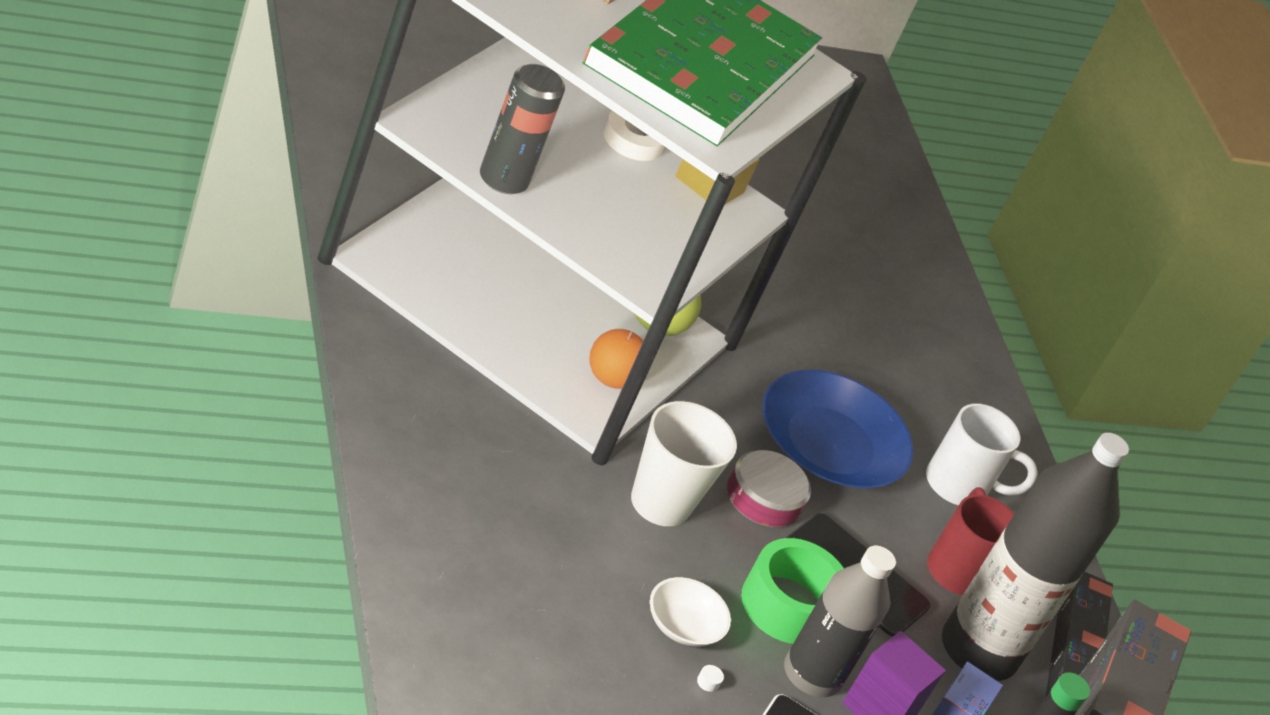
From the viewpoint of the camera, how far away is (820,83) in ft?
7.762

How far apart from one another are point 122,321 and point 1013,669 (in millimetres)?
1421

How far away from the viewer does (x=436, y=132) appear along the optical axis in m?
2.424

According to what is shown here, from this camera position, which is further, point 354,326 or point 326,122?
point 326,122

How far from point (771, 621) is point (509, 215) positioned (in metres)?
0.485

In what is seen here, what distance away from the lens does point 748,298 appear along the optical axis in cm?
259.1

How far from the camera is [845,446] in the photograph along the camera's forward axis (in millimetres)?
2581

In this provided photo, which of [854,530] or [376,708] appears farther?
[854,530]

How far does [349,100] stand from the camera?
2747 millimetres

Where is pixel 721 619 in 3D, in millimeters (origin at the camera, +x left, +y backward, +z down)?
(-86, -2316, 259)

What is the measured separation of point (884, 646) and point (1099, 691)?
8.92 inches

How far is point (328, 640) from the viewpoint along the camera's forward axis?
294.2cm

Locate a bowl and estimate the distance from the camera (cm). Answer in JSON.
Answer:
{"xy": [689, 612], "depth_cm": 232.6}

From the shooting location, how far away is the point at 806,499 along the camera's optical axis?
2.456 metres

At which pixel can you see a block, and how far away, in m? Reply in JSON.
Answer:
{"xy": [894, 680], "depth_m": 2.253}

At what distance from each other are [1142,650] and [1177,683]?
1.248 metres

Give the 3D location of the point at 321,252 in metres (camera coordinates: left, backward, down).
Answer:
(0.337, -2.520, -0.113)

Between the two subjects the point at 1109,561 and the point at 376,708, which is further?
the point at 1109,561

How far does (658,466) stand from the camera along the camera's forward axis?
2.350 metres
